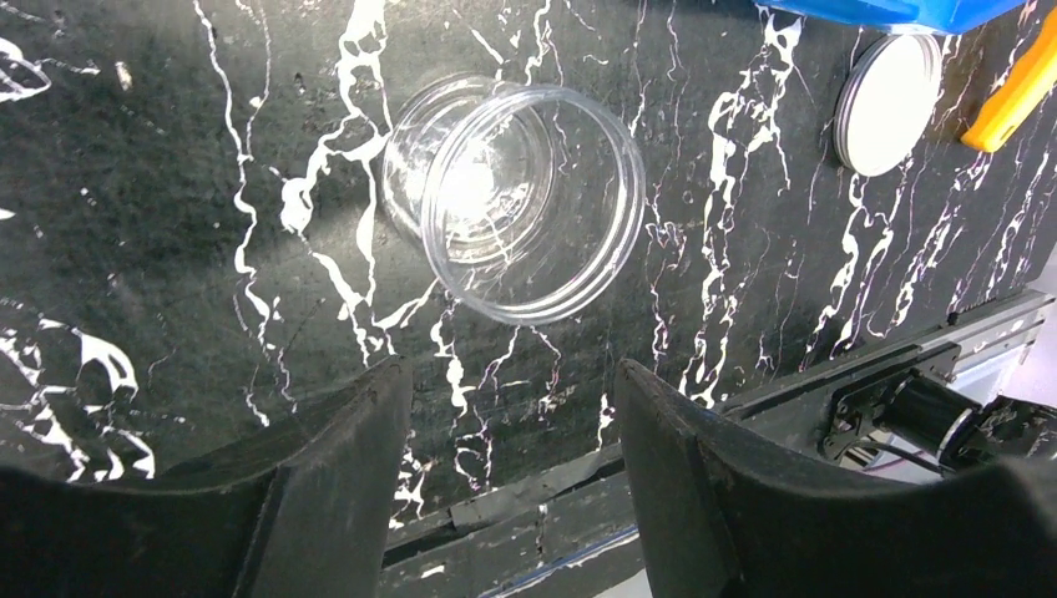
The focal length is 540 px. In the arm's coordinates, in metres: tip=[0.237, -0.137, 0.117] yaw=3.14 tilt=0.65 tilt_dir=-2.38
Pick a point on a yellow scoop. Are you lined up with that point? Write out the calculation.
Yellow scoop: pixel (1011, 105)
Going straight down, the gripper lands at: (398, 254)
Error right in the picture ~ 0.434 m
Error up in the picture ~ 0.044 m
Picture right, in the arm's axes = (cos(yaw), sin(yaw)) = (cos(3.14), sin(3.14)) = (-1.000, 0.002)
Picture up, in the arm's axes = (-sin(yaw), cos(yaw)) = (-0.002, -1.000)
Move = error right * picture right + error up * picture up = 0.434 * (-1.000, 0.002) + 0.044 * (-0.002, -1.000) = (-0.434, -0.043) m
Target = tip + move = (0.237, -0.137) + (-0.434, -0.043) = (-0.197, -0.180) m
Distance to move = sqrt((-0.434)**2 + (-0.043)**2) = 0.436 m
Lined up (within 0.02 m)? 0.436 >= 0.02, so no
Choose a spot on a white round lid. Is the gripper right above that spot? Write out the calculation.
White round lid: pixel (890, 94)
Going straight down, the gripper lands at: (398, 254)
Error right in the picture ~ 0.316 m
Error up in the picture ~ 0.055 m
Picture right, in the arm's axes = (cos(yaw), sin(yaw)) = (cos(3.14), sin(3.14)) = (-1.000, 0.002)
Picture up, in the arm's axes = (-sin(yaw), cos(yaw)) = (-0.002, -1.000)
Move = error right * picture right + error up * picture up = 0.316 * (-1.000, 0.002) + 0.055 * (-0.002, -1.000) = (-0.316, -0.054) m
Target = tip + move = (0.237, -0.137) + (-0.316, -0.054) = (-0.079, -0.191) m
Distance to move = sqrt((-0.316)**2 + (-0.054)**2) = 0.321 m
Lined up (within 0.02 m)? 0.321 >= 0.02, so no
